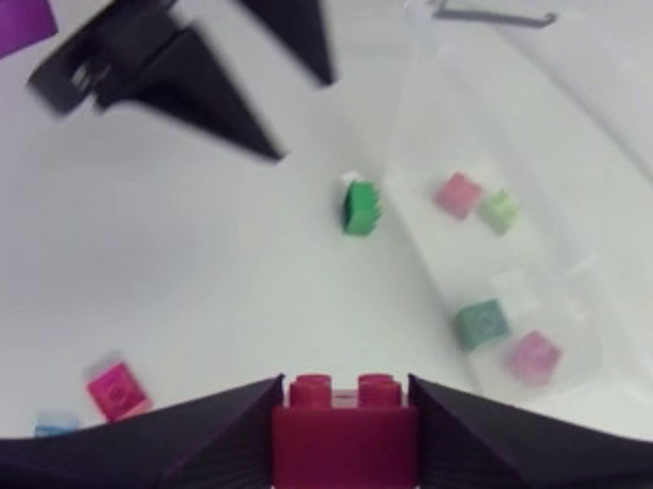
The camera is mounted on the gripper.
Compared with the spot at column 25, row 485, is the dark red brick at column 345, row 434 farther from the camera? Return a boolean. True
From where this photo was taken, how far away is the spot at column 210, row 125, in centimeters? 18 centimeters
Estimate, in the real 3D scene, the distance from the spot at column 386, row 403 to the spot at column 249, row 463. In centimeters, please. 3 centimeters
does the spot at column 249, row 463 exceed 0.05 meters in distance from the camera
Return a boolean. True
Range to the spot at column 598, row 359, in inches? 8 inches
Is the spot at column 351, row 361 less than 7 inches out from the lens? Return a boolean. False
